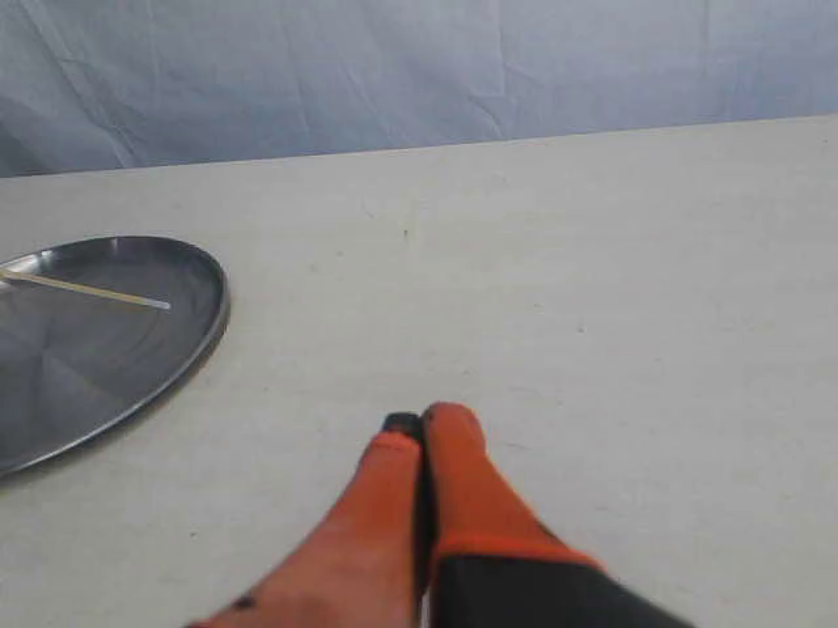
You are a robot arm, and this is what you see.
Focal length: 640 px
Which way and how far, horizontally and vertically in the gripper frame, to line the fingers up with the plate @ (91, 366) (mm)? 216 mm to the left, 128 mm down
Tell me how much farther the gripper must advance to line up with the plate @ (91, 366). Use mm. 289 mm
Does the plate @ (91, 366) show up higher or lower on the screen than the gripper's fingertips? higher
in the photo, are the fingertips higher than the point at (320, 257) no
